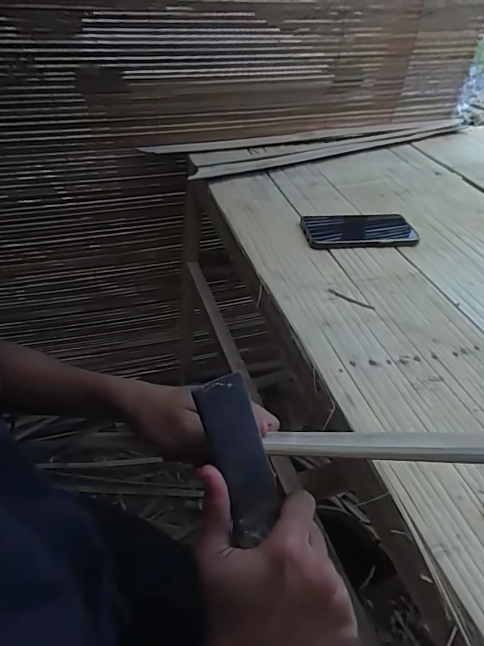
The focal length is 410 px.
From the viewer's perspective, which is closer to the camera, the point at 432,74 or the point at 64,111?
the point at 64,111

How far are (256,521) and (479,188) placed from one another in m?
0.766

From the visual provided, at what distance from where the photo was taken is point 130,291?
3.433 feet

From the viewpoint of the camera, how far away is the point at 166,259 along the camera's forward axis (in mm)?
1000

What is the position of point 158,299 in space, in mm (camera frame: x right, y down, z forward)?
(-219, -61, 1082)

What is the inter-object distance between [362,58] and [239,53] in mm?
267

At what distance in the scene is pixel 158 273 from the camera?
3.346ft

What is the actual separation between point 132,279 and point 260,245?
52.9 cm

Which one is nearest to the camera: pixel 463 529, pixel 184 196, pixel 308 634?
pixel 308 634

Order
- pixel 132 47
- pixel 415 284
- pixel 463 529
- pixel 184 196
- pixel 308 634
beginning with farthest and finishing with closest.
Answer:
pixel 184 196 > pixel 132 47 > pixel 415 284 > pixel 463 529 > pixel 308 634

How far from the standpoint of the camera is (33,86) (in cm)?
71.6

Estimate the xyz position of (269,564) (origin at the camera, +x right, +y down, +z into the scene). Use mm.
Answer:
(16, 141, 241)

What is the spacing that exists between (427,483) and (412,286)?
29.0cm

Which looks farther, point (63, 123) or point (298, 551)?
point (63, 123)

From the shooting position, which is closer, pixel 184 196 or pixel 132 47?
pixel 132 47

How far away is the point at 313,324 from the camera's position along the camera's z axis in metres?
0.466

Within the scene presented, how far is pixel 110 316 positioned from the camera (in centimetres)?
107.8

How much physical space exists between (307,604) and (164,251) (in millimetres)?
851

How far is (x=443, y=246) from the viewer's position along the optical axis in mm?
622

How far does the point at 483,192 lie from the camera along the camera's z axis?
2.497 feet

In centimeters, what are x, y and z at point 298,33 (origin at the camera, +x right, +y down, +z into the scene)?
(10.8, -55.2, 78.6)

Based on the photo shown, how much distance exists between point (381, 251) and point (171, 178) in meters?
0.488

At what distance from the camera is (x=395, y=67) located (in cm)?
87.6
